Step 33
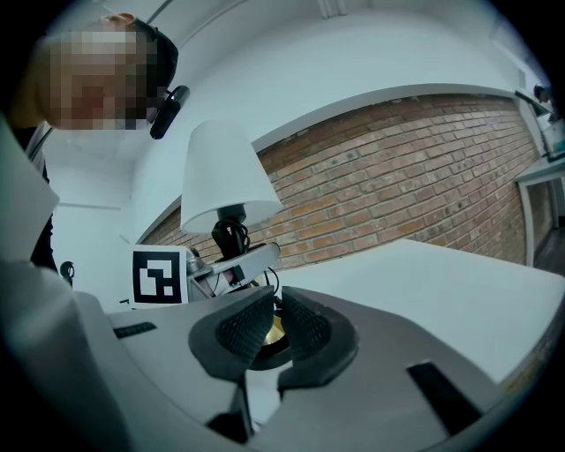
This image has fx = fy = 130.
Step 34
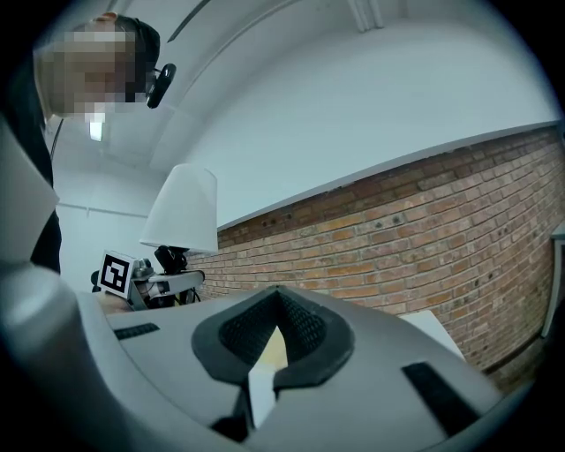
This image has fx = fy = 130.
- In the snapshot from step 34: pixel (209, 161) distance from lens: 116.1 centimeters.
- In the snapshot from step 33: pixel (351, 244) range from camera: 57.1 centimeters.
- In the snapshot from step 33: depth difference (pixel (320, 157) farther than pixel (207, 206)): 49.4 centimeters.
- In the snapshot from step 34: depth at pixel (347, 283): 58.4 centimeters.
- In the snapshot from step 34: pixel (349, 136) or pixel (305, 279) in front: Pixel (349, 136).
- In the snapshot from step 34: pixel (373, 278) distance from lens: 52.4 centimeters.
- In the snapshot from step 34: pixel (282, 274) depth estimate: 78.4 centimeters.
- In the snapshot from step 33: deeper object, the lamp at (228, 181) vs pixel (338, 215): Pixel (338, 215).
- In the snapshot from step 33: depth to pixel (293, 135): 67.9 centimeters.
